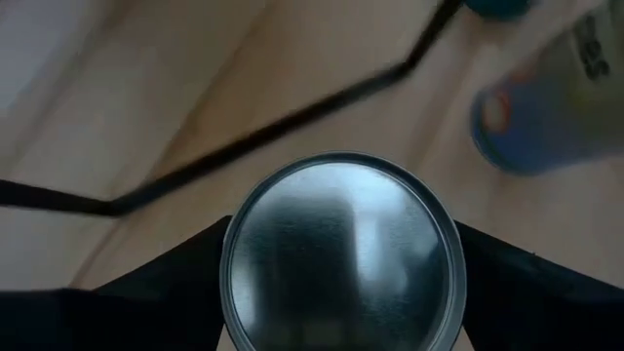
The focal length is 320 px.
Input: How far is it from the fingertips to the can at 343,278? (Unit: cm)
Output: approx. 3.0 cm
